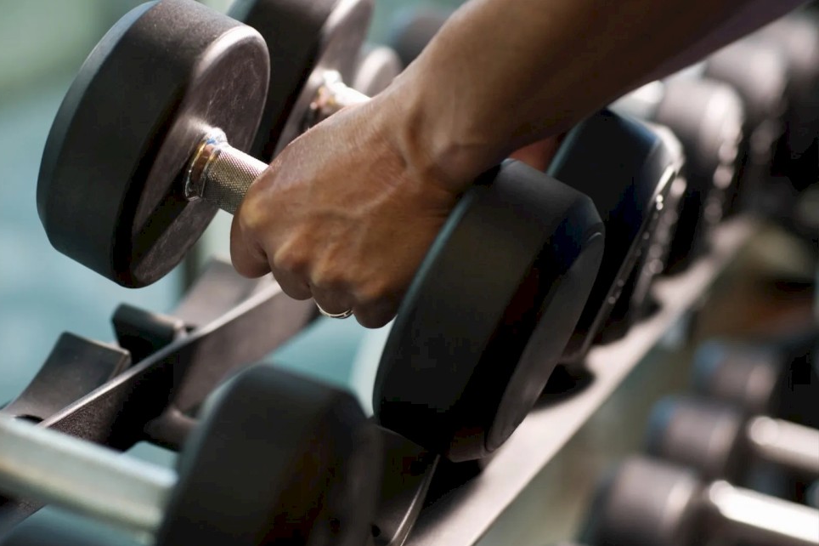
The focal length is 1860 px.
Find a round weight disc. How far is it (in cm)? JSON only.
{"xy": [488, 313], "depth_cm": 87.6}
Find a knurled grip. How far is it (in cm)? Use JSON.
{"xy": [221, 173], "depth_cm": 96.7}
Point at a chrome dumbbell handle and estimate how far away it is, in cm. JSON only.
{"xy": [25, 457], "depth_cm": 85.6}
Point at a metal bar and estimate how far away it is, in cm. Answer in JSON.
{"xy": [555, 421], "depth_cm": 111.0}
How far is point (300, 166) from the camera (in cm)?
93.6
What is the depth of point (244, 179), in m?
0.971
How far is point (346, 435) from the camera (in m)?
0.790
